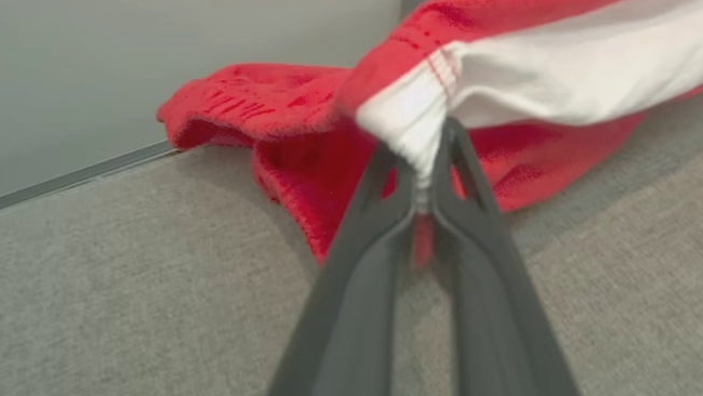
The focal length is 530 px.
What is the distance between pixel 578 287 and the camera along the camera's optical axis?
15.9 cm

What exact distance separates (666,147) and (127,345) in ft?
0.619

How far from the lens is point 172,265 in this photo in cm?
17.3

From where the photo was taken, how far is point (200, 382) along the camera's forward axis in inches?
5.90

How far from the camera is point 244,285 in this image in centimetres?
16.6

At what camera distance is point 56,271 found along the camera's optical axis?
0.575 feet

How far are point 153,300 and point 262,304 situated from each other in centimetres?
3.2

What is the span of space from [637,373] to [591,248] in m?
0.038

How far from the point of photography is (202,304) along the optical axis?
0.163 m

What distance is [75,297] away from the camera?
0.169m

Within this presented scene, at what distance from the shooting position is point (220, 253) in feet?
0.572

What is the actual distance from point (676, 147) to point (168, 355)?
0.597ft

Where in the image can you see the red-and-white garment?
(633,48)

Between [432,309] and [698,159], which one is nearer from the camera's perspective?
[432,309]

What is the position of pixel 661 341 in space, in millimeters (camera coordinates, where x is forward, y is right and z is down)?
(149, 87, 41)

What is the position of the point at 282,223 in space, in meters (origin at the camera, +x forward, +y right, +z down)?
(0.181, -0.022, 0.008)
